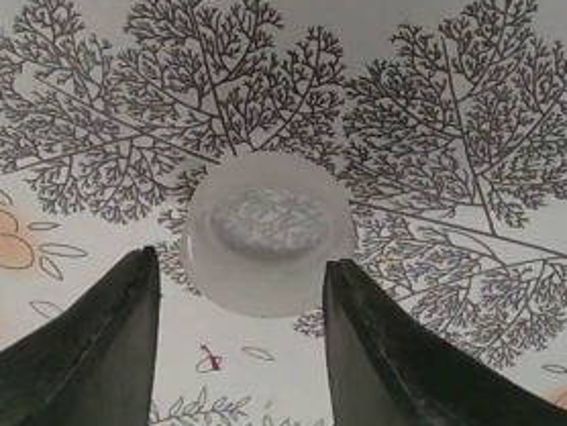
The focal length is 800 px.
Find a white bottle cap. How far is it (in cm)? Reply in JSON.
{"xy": [270, 217], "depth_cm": 16.1}
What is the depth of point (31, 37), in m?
0.143
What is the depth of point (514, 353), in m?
0.177
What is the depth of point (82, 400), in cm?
8.2
